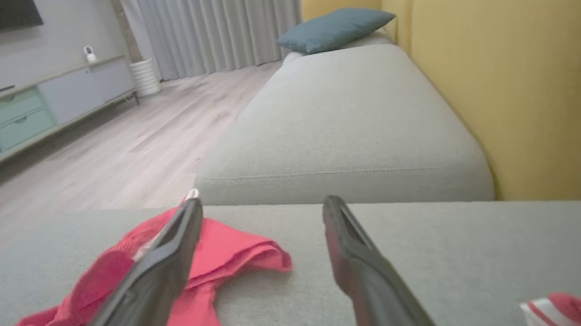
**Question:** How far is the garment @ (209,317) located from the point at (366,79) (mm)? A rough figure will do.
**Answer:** about 804 mm

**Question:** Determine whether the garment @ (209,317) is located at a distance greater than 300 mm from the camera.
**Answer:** no

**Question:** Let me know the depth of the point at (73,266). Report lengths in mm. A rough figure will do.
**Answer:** about 342 mm

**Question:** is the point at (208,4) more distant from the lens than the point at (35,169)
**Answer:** yes

